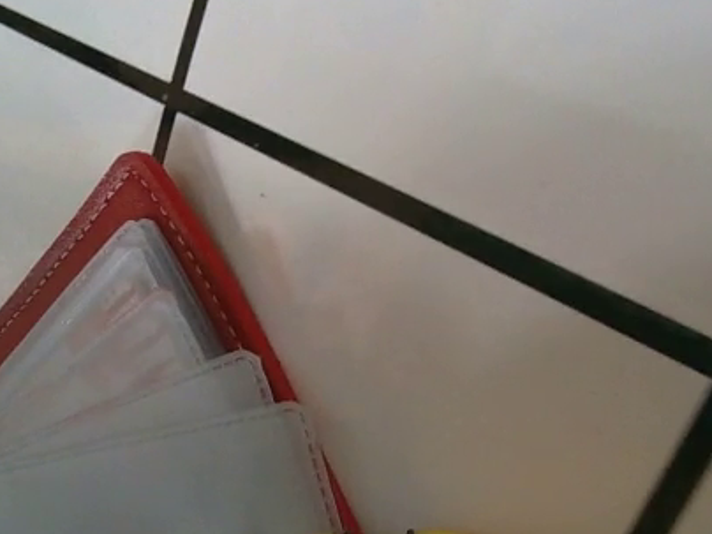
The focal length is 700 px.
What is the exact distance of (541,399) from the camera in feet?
0.277

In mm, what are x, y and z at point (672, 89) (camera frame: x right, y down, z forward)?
(35, -19, 77)

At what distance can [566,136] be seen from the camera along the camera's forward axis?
0.084 metres

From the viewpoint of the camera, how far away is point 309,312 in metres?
0.106

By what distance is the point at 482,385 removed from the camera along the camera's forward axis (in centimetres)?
8.9

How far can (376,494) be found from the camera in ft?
0.323

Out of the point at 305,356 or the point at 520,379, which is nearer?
the point at 520,379

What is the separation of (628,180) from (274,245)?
0.179ft

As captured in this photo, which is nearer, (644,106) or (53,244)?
(644,106)

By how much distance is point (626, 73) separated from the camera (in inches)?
3.13

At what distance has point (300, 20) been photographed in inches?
4.28

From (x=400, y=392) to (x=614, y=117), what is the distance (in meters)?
0.045

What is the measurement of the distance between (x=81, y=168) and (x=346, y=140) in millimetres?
67

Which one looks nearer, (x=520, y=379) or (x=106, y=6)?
(x=520, y=379)

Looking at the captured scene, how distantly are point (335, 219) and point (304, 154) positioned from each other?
0.012 meters

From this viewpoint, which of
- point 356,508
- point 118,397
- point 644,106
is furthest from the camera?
point 118,397

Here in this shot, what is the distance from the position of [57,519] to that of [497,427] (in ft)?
0.318

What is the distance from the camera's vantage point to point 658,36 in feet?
0.255

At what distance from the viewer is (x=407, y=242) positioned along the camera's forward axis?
0.096 meters

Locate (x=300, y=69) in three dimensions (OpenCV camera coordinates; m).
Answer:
(-0.008, -0.030, 0.108)

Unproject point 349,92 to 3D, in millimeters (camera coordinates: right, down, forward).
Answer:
(-1, -25, 103)

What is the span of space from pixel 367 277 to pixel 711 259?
0.045 meters

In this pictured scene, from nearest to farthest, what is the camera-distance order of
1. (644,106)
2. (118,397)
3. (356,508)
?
(644,106)
(356,508)
(118,397)
